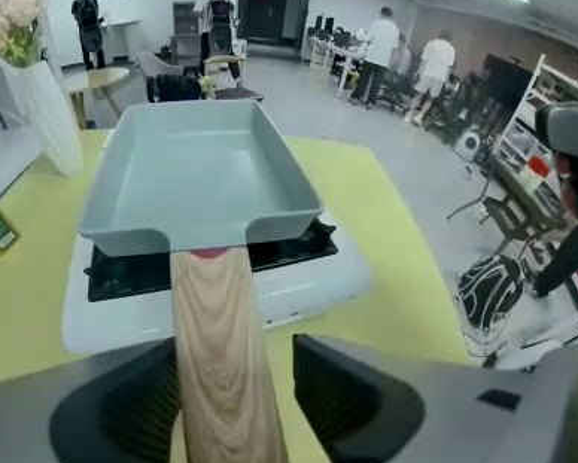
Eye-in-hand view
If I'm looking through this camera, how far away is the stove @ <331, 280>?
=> 7.3 inches.
